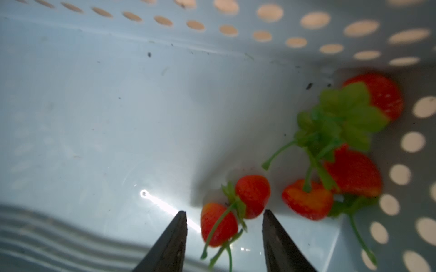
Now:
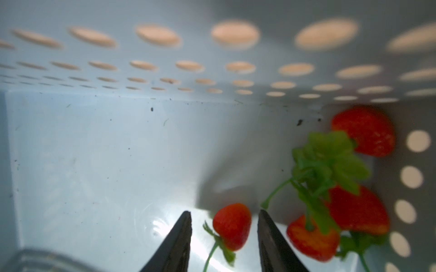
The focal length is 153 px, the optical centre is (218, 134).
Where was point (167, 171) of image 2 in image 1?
[163, 127]
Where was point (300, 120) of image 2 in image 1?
[310, 84]
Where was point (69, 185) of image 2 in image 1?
[45, 136]
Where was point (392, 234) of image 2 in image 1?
[382, 197]
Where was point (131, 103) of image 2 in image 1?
[124, 45]
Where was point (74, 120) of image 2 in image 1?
[52, 59]
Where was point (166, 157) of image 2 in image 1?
[163, 111]
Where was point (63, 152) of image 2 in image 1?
[38, 97]
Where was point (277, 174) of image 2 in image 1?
[280, 138]
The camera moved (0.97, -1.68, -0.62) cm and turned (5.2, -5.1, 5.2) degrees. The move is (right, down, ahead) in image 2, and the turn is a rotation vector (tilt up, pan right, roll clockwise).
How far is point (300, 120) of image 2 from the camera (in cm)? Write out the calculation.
Match in image 1: (310, 84)
Lens distortion: small
Without the rotation = (310, 84) rotated by (-5.2, 5.1, -5.2) degrees = (322, 88)
Parallax in y = 88 - 120 = -32 px
Pixels from centre = 88 - 134 = -46 px
Depth = (focal length · move down - pixels from centre · move ahead) / parallax = (153 · (-1.68) - (-46) · (-0.62)) / (-32) = (-257.04 - 28.52) / (-32) = -285.56 / (-32) = 8.9 cm
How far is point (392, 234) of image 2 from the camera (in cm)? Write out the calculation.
Match in image 1: (382, 197)
Lens distortion: small, but non-square pixels can throw off triangulation
Depth ≈ 7.5 cm
